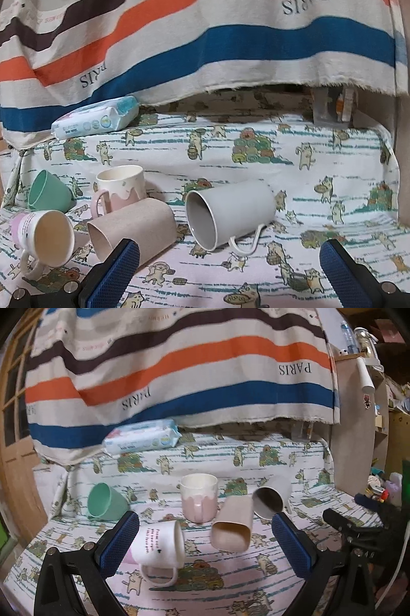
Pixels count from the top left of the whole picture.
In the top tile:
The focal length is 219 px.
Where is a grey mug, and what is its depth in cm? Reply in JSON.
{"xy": [230, 211], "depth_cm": 26.5}
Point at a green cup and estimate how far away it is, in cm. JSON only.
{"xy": [49, 191], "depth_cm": 34.7}
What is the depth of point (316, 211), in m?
0.40
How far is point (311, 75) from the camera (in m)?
0.34
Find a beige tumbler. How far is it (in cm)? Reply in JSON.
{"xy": [134, 228], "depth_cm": 22.8}
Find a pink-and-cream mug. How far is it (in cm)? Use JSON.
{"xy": [120, 191], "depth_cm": 29.6}
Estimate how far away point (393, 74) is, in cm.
28.0
